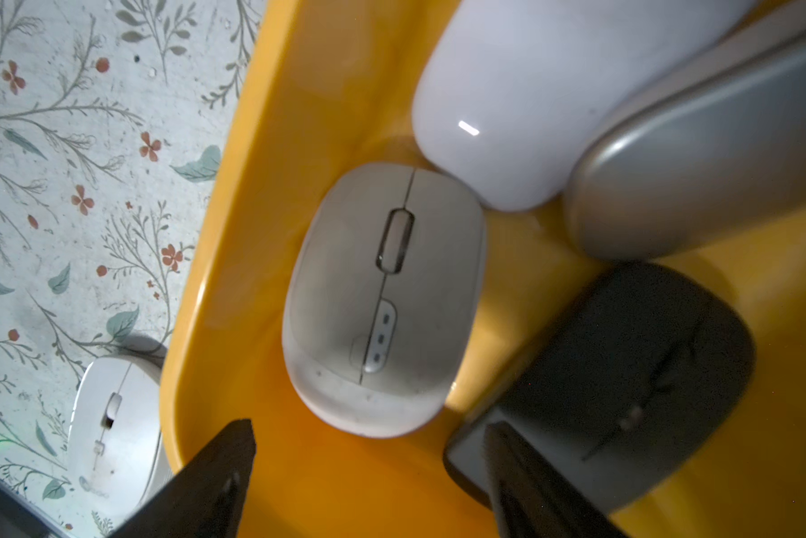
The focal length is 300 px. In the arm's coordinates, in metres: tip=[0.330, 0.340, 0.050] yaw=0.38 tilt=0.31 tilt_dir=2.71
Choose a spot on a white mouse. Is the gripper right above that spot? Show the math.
White mouse: at (391, 261)
Where the gripper would land: (375, 427)
Gap right in the picture: about 0.004 m
Gap up in the picture: about 0.051 m
Picture right, in the arm's axes = (cos(yaw), sin(yaw)) = (cos(0.38), sin(0.38)) = (0.929, 0.371)
Picture up, in the arm's axes = (-sin(yaw), cos(yaw)) = (-0.371, 0.929)
Move = gap right * picture right + gap up * picture up = 0.004 * (0.929, 0.371) + 0.051 * (-0.371, 0.929) = (-0.015, 0.049) m
New position = tip + move = (0.330, 0.340) + (-0.015, 0.049) = (0.315, 0.389) m
Length of the move = sqrt((-0.015)^2 + 0.049^2) = 0.051 m
Lined up (within 0.02 m)? 0.051 >= 0.02, so no
